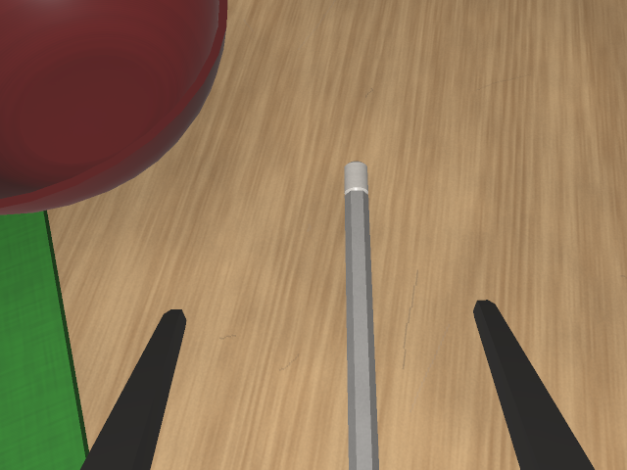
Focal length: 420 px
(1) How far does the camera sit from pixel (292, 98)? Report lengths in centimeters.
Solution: 19.1
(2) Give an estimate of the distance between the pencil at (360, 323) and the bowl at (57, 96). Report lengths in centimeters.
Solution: 16.4
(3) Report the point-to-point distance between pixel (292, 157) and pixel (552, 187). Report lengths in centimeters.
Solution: 10.7
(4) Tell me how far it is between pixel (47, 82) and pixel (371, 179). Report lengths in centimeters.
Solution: 15.1
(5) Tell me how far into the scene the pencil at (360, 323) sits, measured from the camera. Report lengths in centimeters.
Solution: 14.2
